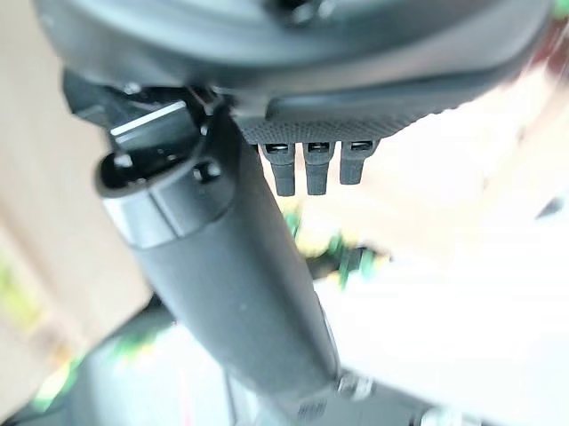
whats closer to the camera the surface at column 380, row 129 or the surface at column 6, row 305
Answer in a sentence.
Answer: Between the surface at column 380, row 129 and the surface at column 6, row 305, the one that comes first in depth is the surface at column 380, row 129.
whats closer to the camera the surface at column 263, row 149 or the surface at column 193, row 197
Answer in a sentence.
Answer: Between the surface at column 263, row 149 and the surface at column 193, row 197, the one that comes first in depth is the surface at column 193, row 197.
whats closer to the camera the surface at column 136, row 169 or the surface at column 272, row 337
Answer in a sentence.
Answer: Between the surface at column 136, row 169 and the surface at column 272, row 337, the one that comes first in depth is the surface at column 136, row 169.
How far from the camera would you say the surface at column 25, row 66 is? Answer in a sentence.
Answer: Judging by eye, the surface at column 25, row 66 is 16.0 centimeters from the camera.
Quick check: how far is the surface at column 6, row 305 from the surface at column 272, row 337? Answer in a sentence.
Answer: Going straight from the surface at column 6, row 305 to the surface at column 272, row 337 covers 16.8 centimeters.
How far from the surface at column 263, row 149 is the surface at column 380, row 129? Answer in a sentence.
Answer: The surface at column 380, row 129 and the surface at column 263, row 149 are 6.1 centimeters apart.
